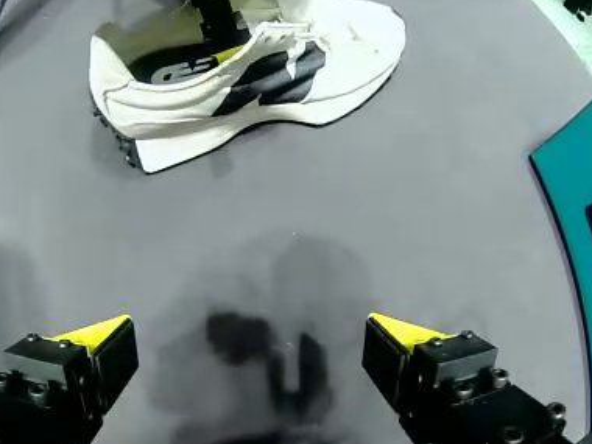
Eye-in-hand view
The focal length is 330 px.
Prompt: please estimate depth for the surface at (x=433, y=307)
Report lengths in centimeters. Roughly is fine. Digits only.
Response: 24

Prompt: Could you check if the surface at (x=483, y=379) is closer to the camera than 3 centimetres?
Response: no

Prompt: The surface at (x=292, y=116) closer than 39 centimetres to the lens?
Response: yes

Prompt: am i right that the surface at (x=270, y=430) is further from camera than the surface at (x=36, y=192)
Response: no

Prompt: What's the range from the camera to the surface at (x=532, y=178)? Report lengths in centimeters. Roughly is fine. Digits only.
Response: 29

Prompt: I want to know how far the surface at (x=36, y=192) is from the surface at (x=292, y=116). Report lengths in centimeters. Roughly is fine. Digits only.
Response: 25

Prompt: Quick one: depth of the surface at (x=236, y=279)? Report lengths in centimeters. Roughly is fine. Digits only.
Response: 24

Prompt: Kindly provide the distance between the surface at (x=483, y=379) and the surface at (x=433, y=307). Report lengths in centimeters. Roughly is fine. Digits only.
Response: 19

